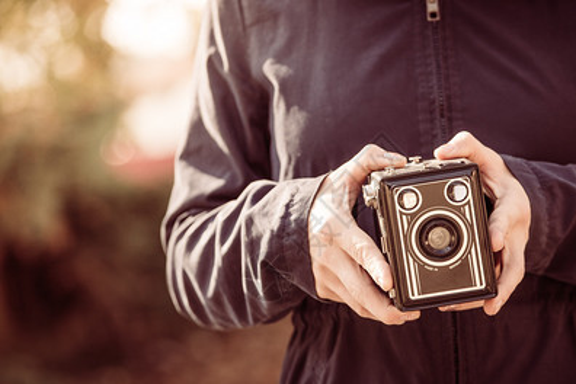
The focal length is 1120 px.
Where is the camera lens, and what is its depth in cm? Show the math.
Location: (440, 239)
Opposite edges: (419, 233), (458, 245)
Size in pixels = sqrt((458 - 419)^2 + (245 - 233)^2) = 41 px
Actual size ≈ 3.2 cm
Distance = focal length * actual size / size in pixels = 1120 * 3.2 / 41 = 87.4 cm
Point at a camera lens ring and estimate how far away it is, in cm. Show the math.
Location: (442, 229)
Opposite edges: (409, 239), (469, 236)
Size in pixels = sqrt((469 - 409)^2 + (239 - 236)^2) = 60 px
Actual size ≈ 4.7 cm
Distance = focal length * actual size / size in pixels = 1120 * 4.7 / 60 = 87.7 cm
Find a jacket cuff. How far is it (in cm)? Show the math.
Location: (300, 234)
Opposite edges: (297, 287), (303, 179)
Size in pixels = sqrt((303 - 297)^2 + (287 - 179)^2) = 108 px
Actual size ≈ 8.9 cm
Distance = focal length * actual size / size in pixels = 1120 * 8.9 / 108 = 92.3 cm
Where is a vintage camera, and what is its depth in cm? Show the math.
Location: (434, 232)
Opposite edges: (412, 157), (454, 303)
Size in pixels = sqrt((454 - 412)^2 + (303 - 157)^2) = 152 px
Actual size ≈ 11.8 cm
Distance = focal length * actual size / size in pixels = 1120 * 11.8 / 152 = 86.9 cm
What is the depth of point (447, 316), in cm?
97.9
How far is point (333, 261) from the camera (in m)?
0.903
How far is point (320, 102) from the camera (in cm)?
100.7
